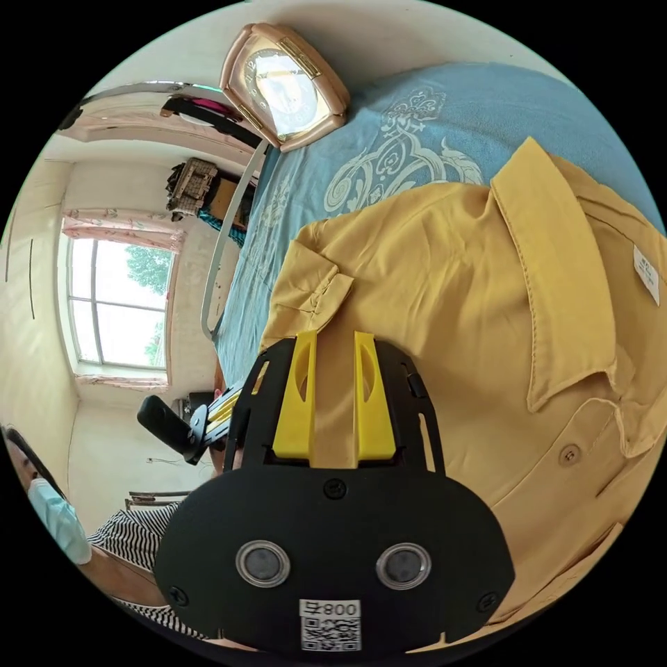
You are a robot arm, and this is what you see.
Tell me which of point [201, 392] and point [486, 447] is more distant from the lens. point [201, 392]
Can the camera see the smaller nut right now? no
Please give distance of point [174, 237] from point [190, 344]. 1675 mm
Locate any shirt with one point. [451, 292]
